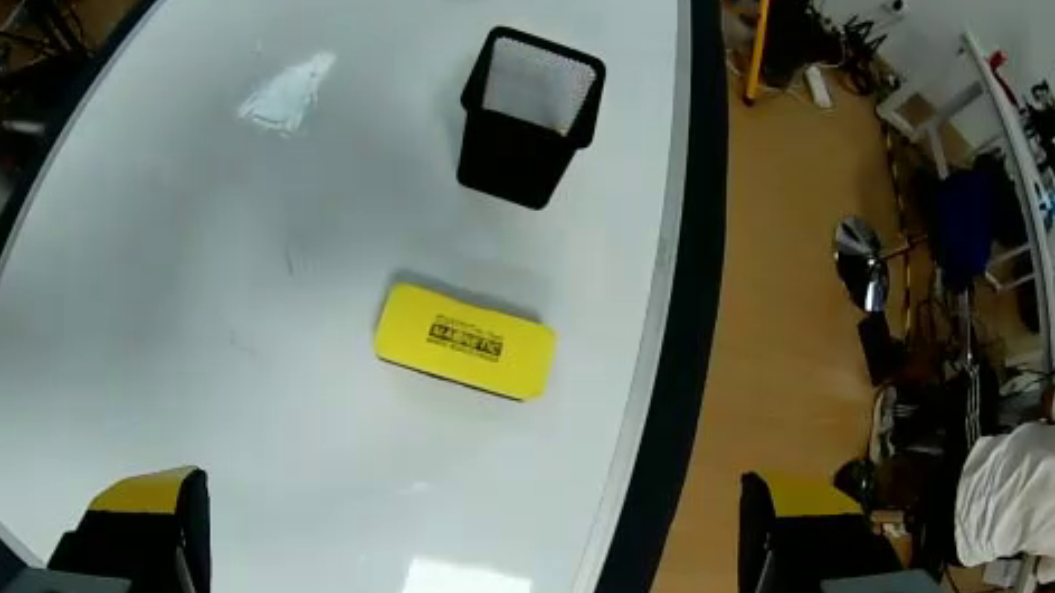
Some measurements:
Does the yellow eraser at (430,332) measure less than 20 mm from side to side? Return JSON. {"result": false}
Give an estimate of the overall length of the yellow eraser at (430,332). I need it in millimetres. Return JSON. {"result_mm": 110}
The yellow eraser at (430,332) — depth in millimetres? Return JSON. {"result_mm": 287}
